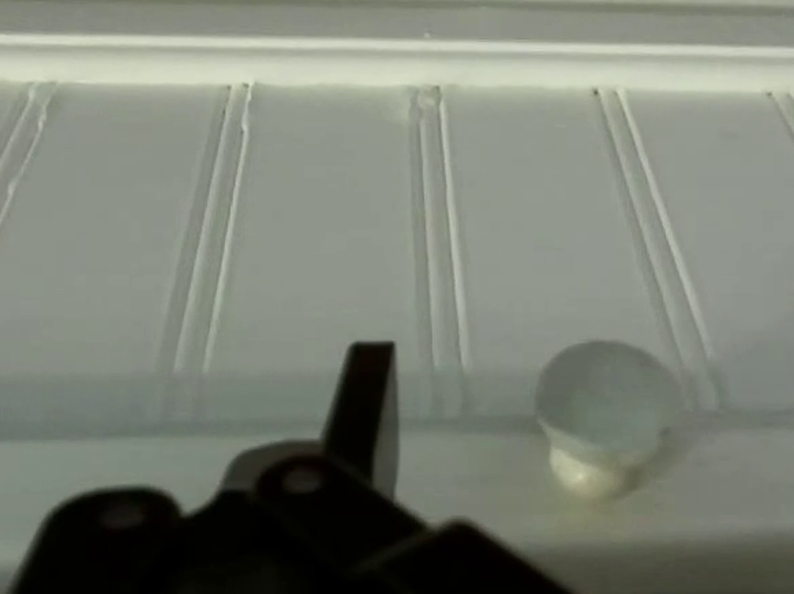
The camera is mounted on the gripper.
Could you tell me the width of the round white knob? Somewhere near 28 mm.
Which of these two is further from the camera: the white top drawer, the round white knob? The white top drawer, I'd say.
